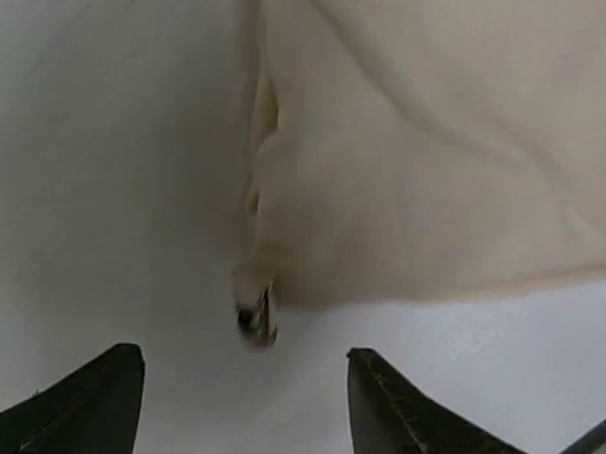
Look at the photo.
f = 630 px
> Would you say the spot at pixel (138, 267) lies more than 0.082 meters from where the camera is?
yes
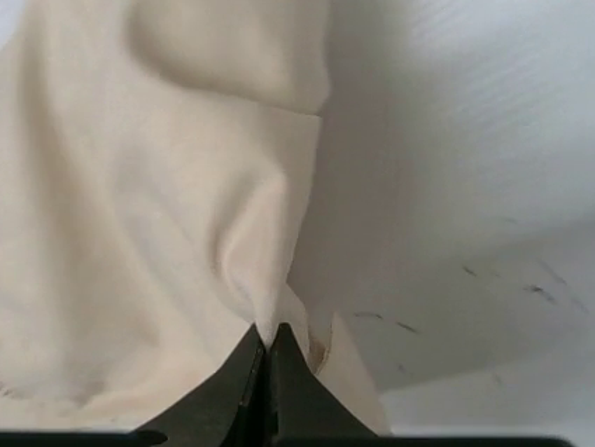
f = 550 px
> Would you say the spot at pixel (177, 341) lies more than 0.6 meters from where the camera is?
no
